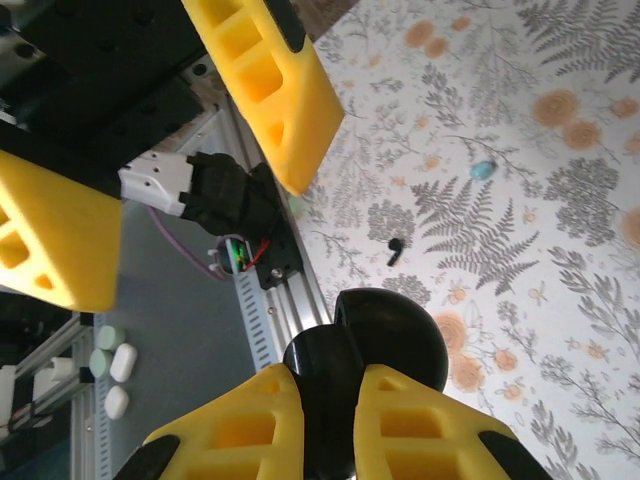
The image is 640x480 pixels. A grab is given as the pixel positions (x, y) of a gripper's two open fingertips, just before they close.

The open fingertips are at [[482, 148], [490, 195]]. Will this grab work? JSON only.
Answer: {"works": true}

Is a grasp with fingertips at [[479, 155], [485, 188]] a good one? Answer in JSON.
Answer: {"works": true}

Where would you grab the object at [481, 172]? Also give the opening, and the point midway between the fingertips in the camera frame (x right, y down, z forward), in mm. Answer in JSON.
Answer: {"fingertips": [[479, 157], [482, 188]], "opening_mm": 37, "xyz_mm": [167, -71, 410]}

